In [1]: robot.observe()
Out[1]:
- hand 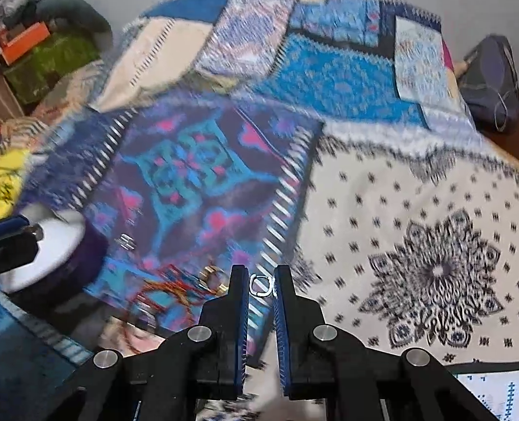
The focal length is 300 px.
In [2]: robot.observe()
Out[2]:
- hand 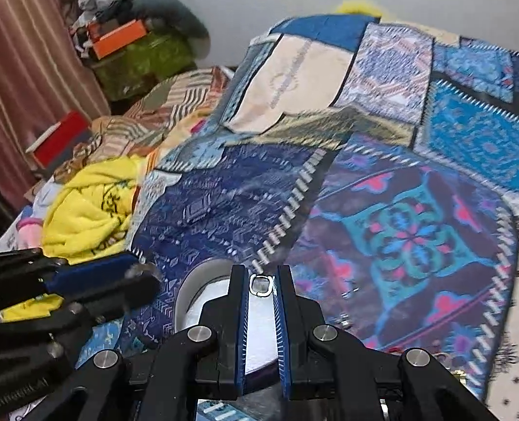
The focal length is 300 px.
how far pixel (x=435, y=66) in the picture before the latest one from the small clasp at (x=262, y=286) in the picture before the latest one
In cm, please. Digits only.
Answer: 57.1
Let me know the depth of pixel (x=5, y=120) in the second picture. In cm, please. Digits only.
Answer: 118.2
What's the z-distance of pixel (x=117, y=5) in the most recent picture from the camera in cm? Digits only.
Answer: 116.5
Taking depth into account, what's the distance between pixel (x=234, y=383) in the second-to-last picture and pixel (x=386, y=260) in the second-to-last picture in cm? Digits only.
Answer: 16.4
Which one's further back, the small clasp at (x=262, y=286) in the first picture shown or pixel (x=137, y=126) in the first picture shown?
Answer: pixel (x=137, y=126) in the first picture shown
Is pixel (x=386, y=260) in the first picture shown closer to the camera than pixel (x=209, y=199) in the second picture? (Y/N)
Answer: Y
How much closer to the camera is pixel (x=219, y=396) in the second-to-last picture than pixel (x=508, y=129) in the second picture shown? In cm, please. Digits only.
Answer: 33.6
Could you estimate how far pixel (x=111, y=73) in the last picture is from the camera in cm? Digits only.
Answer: 141.9
